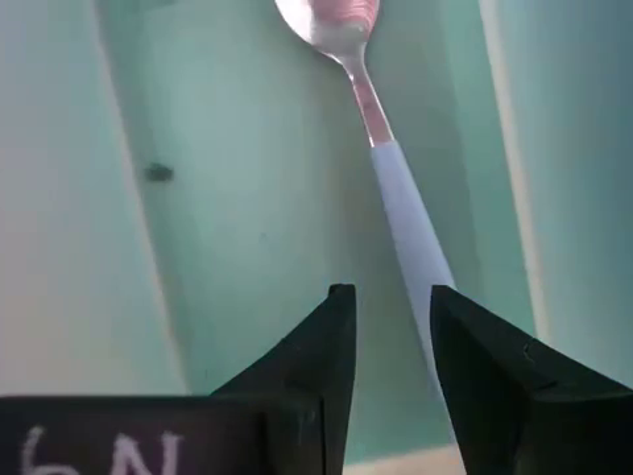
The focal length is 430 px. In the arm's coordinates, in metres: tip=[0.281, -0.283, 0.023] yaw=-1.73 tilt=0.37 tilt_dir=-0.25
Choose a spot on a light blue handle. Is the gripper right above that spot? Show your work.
Light blue handle: pixel (423, 264)
Going straight down, the gripper lands at: (392, 296)
Offset right in the image ≈ 0.009 m
Offset up in the image ≈ 0.011 m
Image right, in the arm's axes = (cos(yaw), sin(yaw)) = (cos(-1.73), sin(-1.73)) = (-0.159, -0.987)
Image up, in the arm's axes = (-sin(yaw), cos(yaw)) = (0.987, -0.159)
Move = offset right × image right + offset up × image up = 0.009 × (-0.159, -0.987) + 0.011 × (0.987, -0.159) = (0.009, -0.011) m
Goal = tip + move = (0.281, -0.283) + (0.009, -0.011) = (0.290, -0.294) m
Length of the move = √(0.009² + (-0.011)²) = 0.014 m
Lined up (within 0.02 m)? 0.014 < 0.02, so yes
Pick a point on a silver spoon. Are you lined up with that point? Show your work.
Silver spoon: pixel (332, 24)
Going straight down, the gripper lands at: (392, 296)
Offset right in the image ≈ -0.019 m
Offset up in the image ≈ 0.079 m
Image right, in the arm's axes = (cos(yaw), sin(yaw)) = (cos(-1.73), sin(-1.73)) = (-0.159, -0.987)
Image up, in the arm's axes = (-sin(yaw), cos(yaw)) = (0.987, -0.159)
Move = offset right × image right + offset up × image up = -0.019 × (-0.159, -0.987) + 0.079 × (0.987, -0.159) = (0.081, 0.006) m
Goal = tip + move = (0.281, -0.283) + (0.081, 0.006) = (0.362, -0.277) m
Length of the move = √(0.081² + 0.006²) = 0.081 m
Lined up (within 0.02 m)? 0.081 ≥ 0.02, so no
